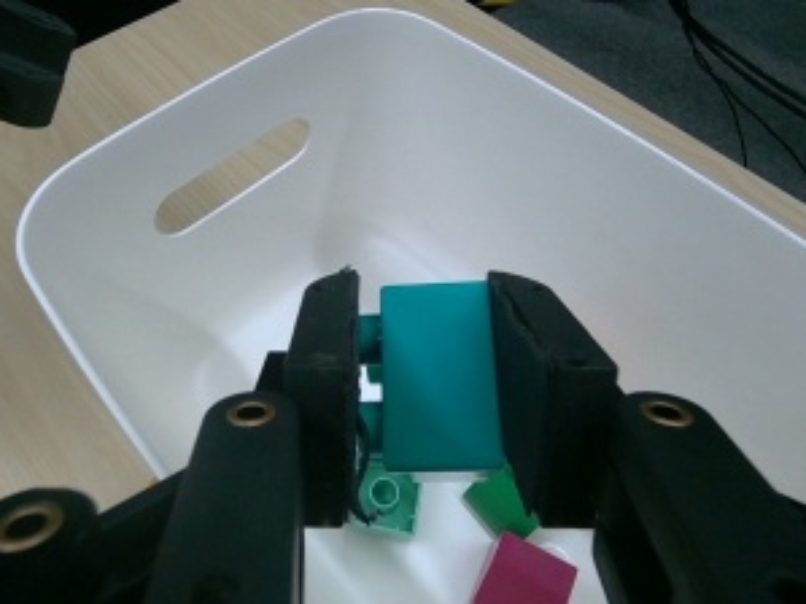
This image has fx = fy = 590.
Query: In terms of depth, which comes first from the camera: the white bin or the teal block at 438,346? Tell me briefly.
Result: The teal block, it seems.
